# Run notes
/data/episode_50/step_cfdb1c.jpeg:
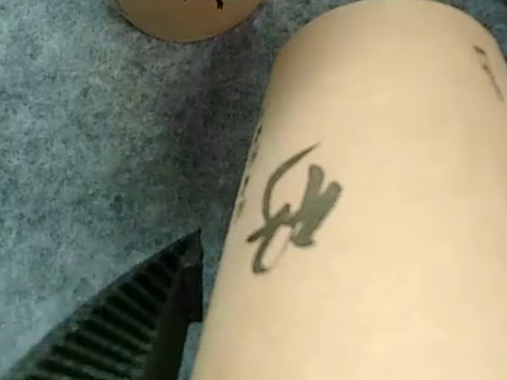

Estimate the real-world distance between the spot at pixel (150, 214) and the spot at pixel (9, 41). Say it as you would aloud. Eight centimetres.
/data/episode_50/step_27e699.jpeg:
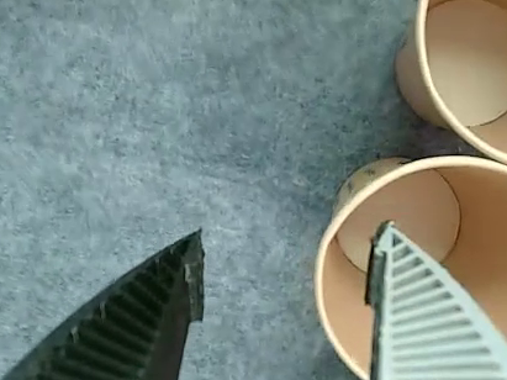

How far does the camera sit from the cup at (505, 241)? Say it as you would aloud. Twenty centimetres.
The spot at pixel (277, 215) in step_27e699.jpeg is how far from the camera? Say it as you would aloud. Twenty-five centimetres.
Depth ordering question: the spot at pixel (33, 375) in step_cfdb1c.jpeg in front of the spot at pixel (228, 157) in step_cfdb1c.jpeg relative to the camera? Yes.
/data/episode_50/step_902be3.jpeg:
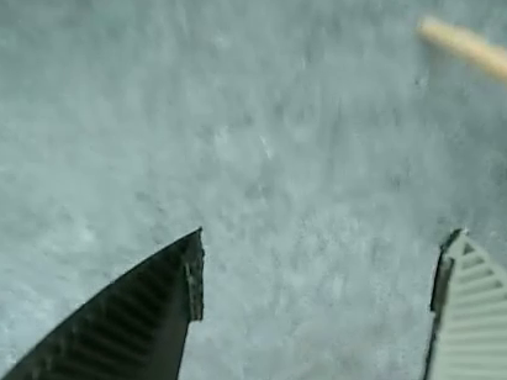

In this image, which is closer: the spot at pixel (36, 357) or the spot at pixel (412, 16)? The spot at pixel (36, 357).
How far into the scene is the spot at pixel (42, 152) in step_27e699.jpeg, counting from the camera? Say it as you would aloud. Twenty-five centimetres.
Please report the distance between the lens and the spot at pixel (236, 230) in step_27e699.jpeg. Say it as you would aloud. Twenty-five centimetres.
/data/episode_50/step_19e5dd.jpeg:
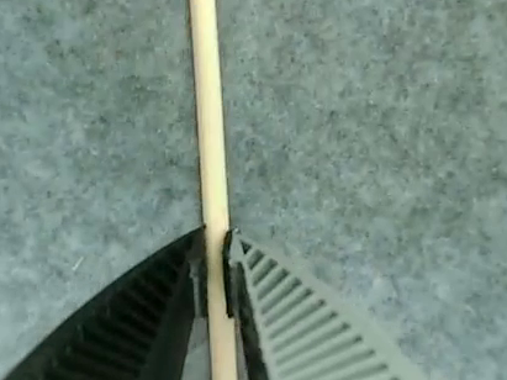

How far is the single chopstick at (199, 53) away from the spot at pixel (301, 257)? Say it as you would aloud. Five centimetres.
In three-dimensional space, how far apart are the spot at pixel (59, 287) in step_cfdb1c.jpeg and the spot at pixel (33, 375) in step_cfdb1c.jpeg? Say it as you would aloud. Seven centimetres.
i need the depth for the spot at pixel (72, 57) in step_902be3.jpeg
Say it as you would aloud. Seventeen centimetres.
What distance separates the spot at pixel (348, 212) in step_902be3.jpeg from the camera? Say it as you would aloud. Eighteen centimetres.
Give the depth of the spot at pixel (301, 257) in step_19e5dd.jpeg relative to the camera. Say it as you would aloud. Twelve centimetres.
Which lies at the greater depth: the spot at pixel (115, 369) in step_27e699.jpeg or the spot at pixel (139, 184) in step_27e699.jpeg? The spot at pixel (139, 184) in step_27e699.jpeg.
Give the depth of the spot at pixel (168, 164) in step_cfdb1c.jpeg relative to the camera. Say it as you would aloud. Sixteen centimetres.
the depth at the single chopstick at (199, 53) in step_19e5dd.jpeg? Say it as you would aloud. Twelve centimetres.
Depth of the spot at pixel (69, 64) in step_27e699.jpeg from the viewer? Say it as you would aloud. Twenty-four centimetres.
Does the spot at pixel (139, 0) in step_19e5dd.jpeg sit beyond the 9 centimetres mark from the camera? Yes.
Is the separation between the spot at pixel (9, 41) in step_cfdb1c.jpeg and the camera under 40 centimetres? Yes.
